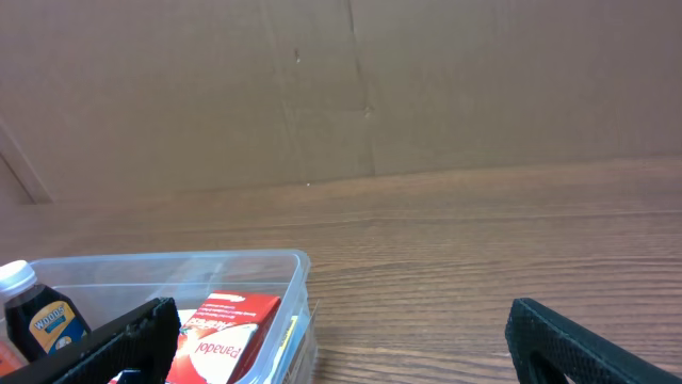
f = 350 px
Prompt: distance gripper fingertips→the white ribbed cap?
1: 37.1 centimetres
2: 163.0 centimetres
3: 99.5 centimetres
4: 60.8 centimetres
Response: 1

